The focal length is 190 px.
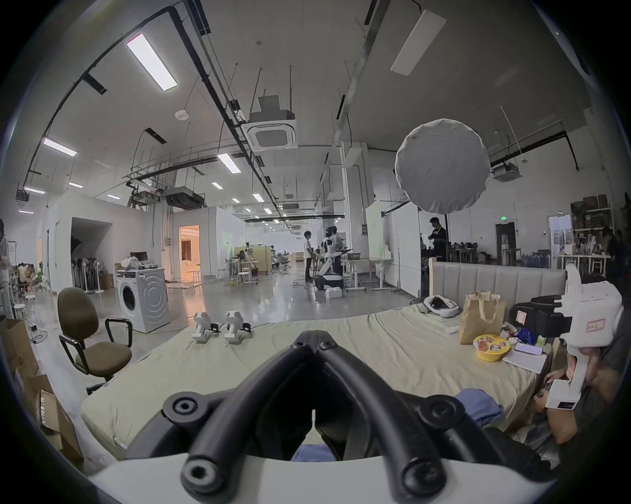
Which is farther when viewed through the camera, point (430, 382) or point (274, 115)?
point (274, 115)

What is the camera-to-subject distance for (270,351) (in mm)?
841

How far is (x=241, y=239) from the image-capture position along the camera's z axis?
761.1 centimetres

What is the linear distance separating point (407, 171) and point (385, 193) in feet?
20.384

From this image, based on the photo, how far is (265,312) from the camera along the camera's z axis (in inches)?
121.92

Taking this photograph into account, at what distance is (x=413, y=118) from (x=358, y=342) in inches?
260.31

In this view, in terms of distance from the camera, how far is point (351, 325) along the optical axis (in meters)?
1.138

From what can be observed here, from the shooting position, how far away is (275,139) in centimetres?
325.0

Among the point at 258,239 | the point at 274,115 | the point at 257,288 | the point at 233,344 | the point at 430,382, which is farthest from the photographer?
the point at 258,239

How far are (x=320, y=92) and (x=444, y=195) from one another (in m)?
4.693

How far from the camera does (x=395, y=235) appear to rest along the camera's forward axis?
3.902 meters

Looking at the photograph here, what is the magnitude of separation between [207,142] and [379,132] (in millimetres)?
6065

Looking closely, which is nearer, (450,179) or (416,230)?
(450,179)

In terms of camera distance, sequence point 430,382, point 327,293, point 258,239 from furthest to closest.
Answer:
point 258,239 → point 327,293 → point 430,382

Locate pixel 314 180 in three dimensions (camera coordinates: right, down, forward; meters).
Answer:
(-0.063, -3.366, 8.221)

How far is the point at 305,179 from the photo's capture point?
26.942 feet

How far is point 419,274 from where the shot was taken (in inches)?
114.05

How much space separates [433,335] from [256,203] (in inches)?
328.92

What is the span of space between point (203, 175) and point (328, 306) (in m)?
7.438

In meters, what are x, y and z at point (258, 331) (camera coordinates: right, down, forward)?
(-0.366, 0.509, 1.097)

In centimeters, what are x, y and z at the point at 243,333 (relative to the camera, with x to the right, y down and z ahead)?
(-45.1, 51.0, 104.9)

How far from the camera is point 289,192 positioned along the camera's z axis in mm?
8268
